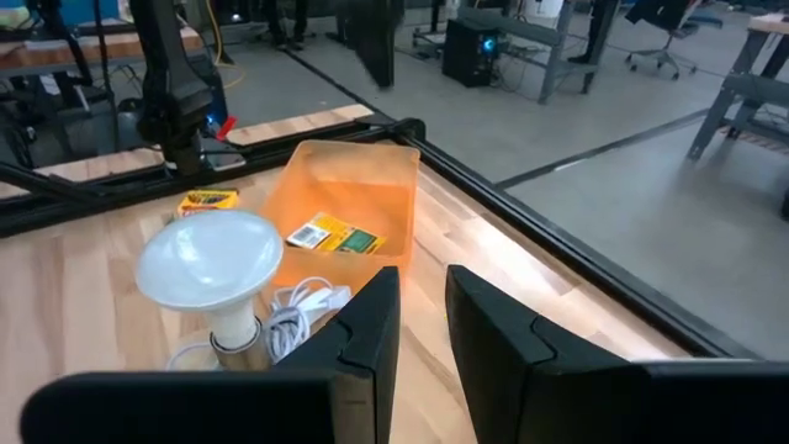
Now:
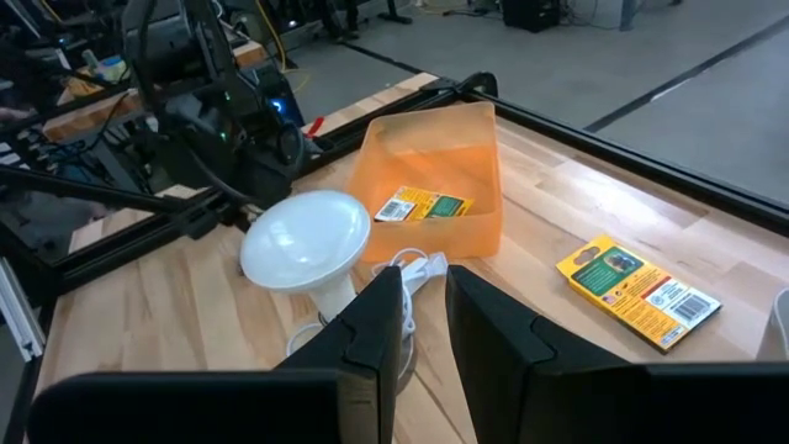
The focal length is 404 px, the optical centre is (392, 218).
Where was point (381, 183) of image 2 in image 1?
[299, 206]
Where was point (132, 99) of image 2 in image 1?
[29, 53]
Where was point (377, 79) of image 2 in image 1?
[315, 96]
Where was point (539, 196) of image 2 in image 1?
[446, 245]
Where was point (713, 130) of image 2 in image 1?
[598, 206]
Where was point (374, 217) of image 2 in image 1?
[286, 240]
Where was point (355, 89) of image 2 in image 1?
[289, 100]
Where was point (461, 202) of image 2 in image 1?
[374, 239]
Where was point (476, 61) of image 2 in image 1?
[411, 101]
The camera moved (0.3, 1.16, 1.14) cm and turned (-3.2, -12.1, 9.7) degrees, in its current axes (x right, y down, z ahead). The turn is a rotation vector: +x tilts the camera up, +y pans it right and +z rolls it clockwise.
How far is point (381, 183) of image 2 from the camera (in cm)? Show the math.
Match in image 1: (299, 206)
Lens distortion: small
Corrected for the turn = (299, 206) rotated by (3.2, 12.1, -9.7) degrees = (383, 192)
Disparity in y = 192 - 183 = 9 px, too small to triangulate
Estimated depth ~ 59.3 cm
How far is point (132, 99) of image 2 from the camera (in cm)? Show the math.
Match in image 1: (29, 53)
Lens distortion: small
Corrected for the turn = (29, 53) rotated by (3.2, 12.1, -9.7) degrees = (135, 102)
Disparity in x = 135 - 132 = 3 px, too small to triangulate
Estimated depth ~ 137.1 cm
